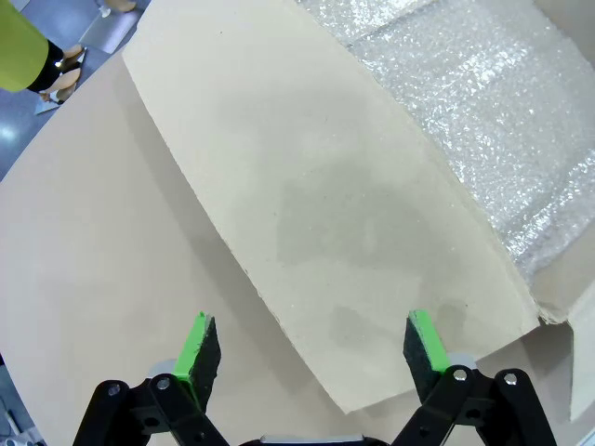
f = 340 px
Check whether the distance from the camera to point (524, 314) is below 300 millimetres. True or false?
True
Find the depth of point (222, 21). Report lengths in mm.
181 millimetres
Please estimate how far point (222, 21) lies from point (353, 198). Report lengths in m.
0.139 metres
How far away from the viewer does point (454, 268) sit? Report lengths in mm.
141 millimetres
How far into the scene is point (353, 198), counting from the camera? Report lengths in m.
0.161 metres
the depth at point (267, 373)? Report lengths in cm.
23.8 centimetres
